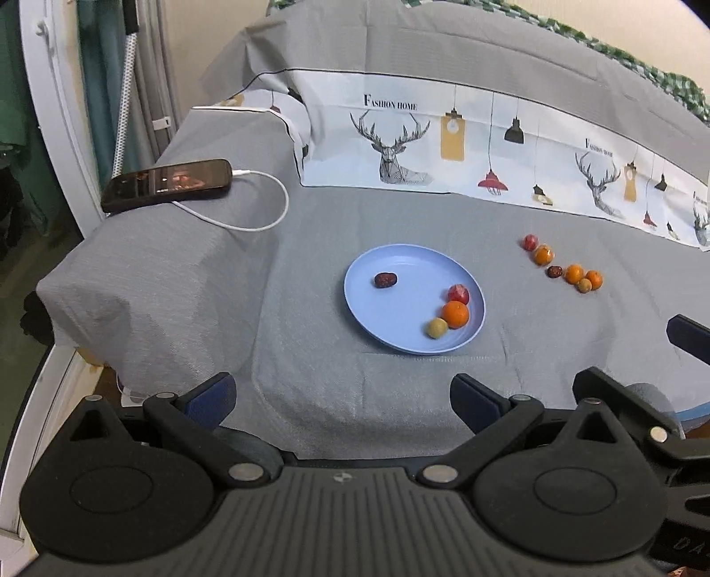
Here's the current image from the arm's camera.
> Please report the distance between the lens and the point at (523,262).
21 in
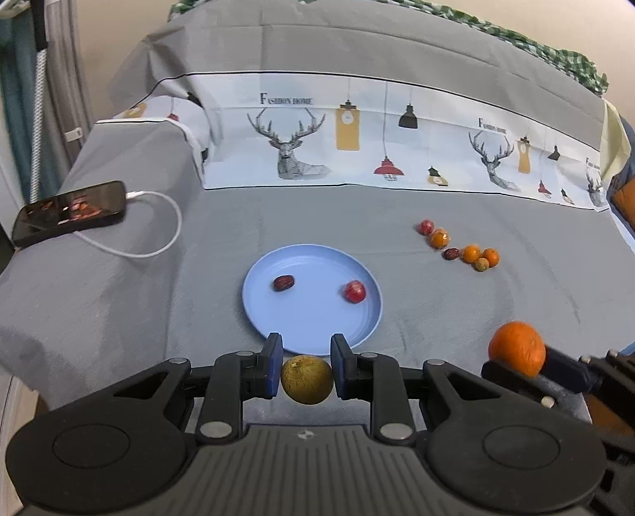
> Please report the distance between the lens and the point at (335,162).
28 in
